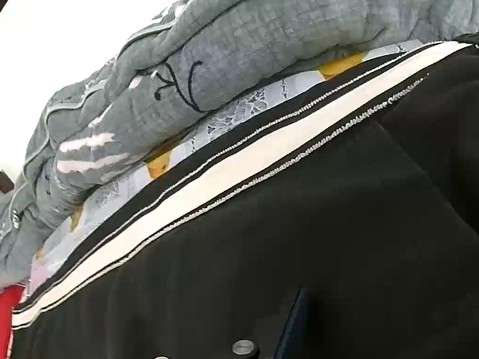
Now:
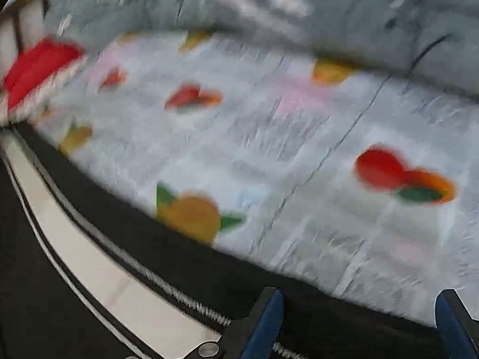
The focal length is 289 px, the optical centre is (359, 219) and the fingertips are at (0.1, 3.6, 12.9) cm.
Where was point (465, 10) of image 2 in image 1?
[191, 33]
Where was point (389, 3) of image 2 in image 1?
[149, 79]
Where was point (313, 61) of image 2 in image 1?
[145, 165]
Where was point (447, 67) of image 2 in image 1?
[216, 83]
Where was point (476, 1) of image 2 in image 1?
[191, 21]
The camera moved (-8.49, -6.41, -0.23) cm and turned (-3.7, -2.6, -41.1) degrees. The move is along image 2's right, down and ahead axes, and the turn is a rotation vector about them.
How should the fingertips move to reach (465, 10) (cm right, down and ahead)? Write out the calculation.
Match in image 1: (191, 33)
Lens distortion: too large to triangulate
Depth ≈ 18.9 cm
Right of the camera ≈ 9.2 cm
Down from the camera ≈ -18.2 cm
From the fingertips = (right, down, depth) - fingertips = (9.2, -18.2, 18.9) - (0.1, 3.6, 12.9) = (9.1, -21.8, 6.0) cm
Would closing now pinch that exact spot? no
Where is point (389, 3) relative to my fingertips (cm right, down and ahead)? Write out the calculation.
Match in image 1: (149, 79)
Lens distortion: too large to triangulate
Depth ≈ 20.9 cm
Right of the camera ≈ 2.8 cm
Down from the camera ≈ -19.9 cm
From the fingertips = (right, down, depth) - fingertips = (2.8, -19.9, 20.9) - (0.1, 3.6, 12.9) = (2.7, -23.5, 8.0) cm
Would closing now pinch that exact spot? no
